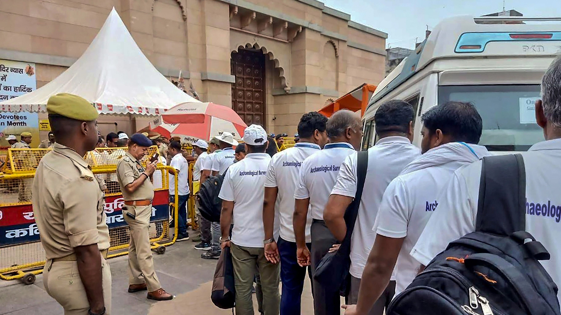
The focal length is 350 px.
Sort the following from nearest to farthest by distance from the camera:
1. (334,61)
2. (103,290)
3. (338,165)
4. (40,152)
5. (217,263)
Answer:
(103,290) < (338,165) < (217,263) < (40,152) < (334,61)

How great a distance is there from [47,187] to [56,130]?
0.34m

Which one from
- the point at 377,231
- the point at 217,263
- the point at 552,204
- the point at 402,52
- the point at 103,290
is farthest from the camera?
the point at 402,52

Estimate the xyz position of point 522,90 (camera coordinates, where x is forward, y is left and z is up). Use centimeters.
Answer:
(334, -228, 64)

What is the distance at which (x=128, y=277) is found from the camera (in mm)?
4859

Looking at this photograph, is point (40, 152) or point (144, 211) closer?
point (144, 211)

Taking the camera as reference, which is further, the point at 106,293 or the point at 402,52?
the point at 402,52

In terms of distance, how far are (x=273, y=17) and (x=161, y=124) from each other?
986cm

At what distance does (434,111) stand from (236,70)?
1592 centimetres

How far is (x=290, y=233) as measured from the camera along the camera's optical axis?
3.22 meters

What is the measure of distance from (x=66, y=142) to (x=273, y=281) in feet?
6.93

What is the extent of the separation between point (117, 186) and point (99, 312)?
4231 millimetres

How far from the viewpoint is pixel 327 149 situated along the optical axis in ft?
9.67

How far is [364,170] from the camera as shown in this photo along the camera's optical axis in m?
2.37

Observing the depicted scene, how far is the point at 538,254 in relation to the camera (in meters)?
0.92

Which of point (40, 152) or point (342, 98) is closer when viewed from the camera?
point (40, 152)

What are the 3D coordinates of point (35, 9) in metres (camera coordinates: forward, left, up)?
(9.97, 6.90, 4.17)

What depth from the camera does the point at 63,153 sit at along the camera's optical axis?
2057 millimetres

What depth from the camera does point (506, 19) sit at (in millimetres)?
3629

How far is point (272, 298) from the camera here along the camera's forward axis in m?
3.28

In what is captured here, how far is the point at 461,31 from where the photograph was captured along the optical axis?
11.1ft

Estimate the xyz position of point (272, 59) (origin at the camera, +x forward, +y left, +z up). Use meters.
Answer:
(17.95, 0.40, 4.96)

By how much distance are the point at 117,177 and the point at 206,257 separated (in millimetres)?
2166
